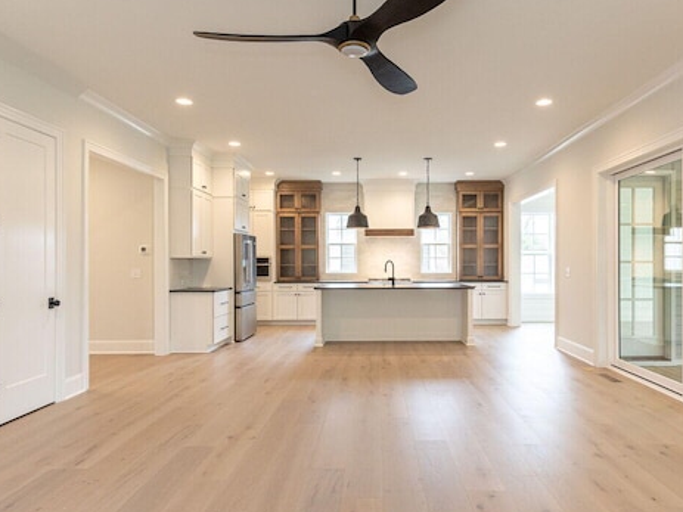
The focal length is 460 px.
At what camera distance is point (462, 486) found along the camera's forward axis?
2414 millimetres

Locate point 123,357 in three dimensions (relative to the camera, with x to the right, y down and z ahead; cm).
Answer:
(-275, 129, 610)

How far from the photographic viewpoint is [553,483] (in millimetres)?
2401

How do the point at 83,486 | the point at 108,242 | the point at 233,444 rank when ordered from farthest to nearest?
the point at 108,242
the point at 233,444
the point at 83,486

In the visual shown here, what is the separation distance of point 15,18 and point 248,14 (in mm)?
1500

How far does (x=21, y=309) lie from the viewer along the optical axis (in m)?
3.81

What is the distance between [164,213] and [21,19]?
317 centimetres

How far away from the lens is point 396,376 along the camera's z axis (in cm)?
484

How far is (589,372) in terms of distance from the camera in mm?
4733

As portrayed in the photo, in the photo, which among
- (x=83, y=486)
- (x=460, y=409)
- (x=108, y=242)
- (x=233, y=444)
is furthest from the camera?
(x=108, y=242)

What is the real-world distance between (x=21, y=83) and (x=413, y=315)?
5.21 meters

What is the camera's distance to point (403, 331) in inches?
269

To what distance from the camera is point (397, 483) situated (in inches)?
97.4

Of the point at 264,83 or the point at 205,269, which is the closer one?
the point at 264,83

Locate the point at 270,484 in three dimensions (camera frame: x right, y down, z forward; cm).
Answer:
(-37, 123, 253)

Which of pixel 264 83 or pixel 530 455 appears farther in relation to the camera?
pixel 264 83

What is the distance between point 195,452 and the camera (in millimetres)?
3018

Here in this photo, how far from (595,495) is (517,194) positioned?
646 cm

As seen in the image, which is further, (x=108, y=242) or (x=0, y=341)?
(x=108, y=242)

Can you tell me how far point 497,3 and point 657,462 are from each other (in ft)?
9.55

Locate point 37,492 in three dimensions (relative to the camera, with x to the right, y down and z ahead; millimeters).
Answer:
(-1579, 1236, 2568)

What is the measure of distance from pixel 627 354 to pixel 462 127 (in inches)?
123

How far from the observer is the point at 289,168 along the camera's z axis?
792 cm
